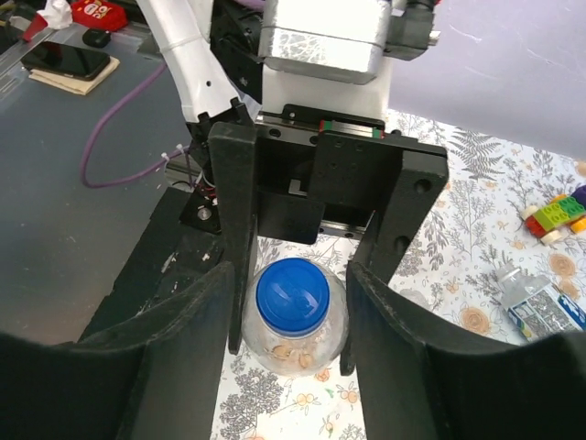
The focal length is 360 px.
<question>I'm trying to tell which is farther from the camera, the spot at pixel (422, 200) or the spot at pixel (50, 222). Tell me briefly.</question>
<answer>I'd go with the spot at pixel (50, 222).</answer>
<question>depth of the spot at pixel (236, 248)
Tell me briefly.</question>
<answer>That's 18.5 centimetres.</answer>
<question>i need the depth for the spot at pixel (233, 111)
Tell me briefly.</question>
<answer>It's 45.3 centimetres away.</answer>
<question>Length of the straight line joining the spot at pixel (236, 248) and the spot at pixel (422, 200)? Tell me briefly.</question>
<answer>I'd say 9.4 centimetres.</answer>
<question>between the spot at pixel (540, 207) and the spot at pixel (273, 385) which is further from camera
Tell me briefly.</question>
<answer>The spot at pixel (540, 207) is farther.</answer>
